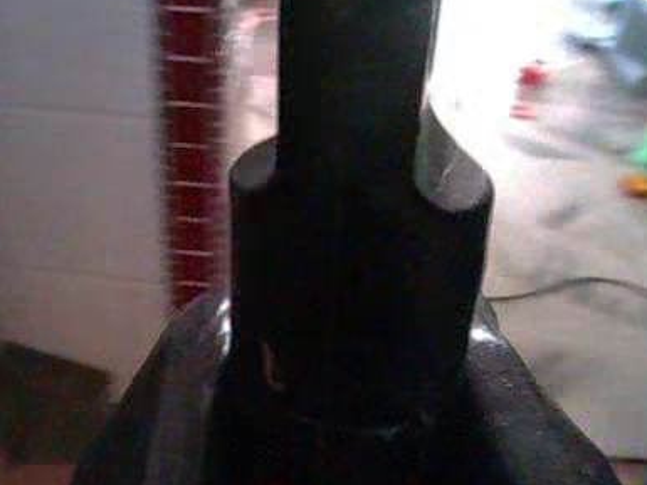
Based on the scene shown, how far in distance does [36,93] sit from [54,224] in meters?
0.172

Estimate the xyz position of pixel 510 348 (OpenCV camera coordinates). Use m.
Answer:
(0.020, 0.011, 0.073)

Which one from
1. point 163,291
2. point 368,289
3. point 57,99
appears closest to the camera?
point 368,289

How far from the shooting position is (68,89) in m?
0.725

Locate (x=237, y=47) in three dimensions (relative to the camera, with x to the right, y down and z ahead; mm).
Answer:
(-96, -215, 762)

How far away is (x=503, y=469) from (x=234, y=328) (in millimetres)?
28

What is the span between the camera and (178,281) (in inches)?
33.66

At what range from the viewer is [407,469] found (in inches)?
2.61

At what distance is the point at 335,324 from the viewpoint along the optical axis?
0.060 m

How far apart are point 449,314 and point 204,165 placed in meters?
0.717

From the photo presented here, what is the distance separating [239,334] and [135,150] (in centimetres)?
73.5

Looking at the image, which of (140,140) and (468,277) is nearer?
(468,277)

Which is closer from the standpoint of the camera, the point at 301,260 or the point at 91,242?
the point at 301,260

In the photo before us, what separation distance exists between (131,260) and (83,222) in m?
0.077

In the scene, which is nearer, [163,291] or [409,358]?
[409,358]

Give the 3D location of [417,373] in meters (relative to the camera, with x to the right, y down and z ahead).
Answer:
(0.008, 0.012, 0.062)

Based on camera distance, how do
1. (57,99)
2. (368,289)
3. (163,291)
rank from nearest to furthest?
(368,289)
(57,99)
(163,291)

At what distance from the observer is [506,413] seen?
0.064m

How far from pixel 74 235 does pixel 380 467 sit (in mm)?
834

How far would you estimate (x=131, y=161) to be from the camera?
0.772 m

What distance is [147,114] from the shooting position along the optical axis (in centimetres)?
73.7

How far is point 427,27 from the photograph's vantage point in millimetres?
60

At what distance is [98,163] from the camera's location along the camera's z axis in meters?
0.776
